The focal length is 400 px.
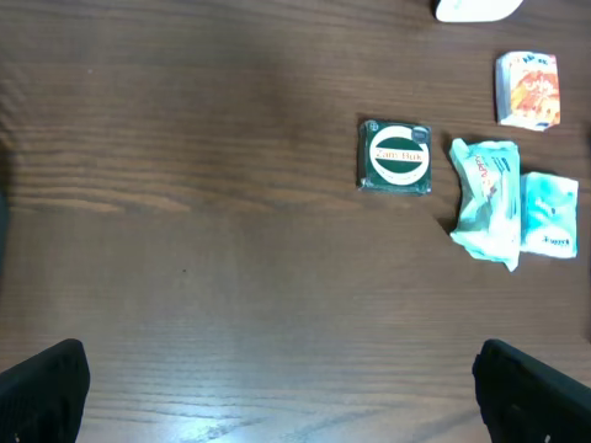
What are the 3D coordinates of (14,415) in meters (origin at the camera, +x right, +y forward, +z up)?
(-0.050, 0.068, -0.035)

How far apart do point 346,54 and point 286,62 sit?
2.47 inches

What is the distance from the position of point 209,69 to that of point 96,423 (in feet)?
1.087

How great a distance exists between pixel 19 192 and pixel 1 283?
8.0cm

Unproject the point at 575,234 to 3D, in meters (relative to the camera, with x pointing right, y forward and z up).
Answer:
(0.261, 0.381, -0.012)

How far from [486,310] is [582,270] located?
11.2 centimetres

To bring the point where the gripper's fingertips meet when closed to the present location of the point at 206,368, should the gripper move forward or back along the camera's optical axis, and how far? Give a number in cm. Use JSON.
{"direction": "forward", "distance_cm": 24.4}

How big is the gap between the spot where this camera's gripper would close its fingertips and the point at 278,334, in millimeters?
266

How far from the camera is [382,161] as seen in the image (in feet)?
1.201

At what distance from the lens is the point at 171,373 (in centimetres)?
33.4

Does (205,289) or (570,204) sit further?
(570,204)

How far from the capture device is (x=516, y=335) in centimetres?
38.4

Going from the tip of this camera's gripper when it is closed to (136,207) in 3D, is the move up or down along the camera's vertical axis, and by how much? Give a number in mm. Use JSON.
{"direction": "up", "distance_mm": 47}

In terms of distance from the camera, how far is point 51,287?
1.086ft

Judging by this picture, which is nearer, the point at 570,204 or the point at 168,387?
the point at 168,387

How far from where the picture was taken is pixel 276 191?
1.226 ft

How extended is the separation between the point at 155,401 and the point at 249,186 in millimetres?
203

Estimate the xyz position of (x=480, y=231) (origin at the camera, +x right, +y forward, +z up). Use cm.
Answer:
(16.6, 36.5, -0.9)

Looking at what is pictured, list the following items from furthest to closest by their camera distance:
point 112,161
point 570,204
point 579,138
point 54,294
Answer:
point 579,138 > point 570,204 > point 112,161 > point 54,294

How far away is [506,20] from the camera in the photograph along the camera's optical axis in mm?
442

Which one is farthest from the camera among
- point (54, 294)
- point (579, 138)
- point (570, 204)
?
point (579, 138)

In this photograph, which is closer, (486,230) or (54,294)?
(54,294)

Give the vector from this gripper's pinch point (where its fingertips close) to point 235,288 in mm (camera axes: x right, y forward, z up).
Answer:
(-48, 259, -26)

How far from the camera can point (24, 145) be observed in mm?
347

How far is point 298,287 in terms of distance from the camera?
0.362 meters

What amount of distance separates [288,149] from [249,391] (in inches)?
8.73

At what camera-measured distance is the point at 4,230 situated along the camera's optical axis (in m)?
0.330
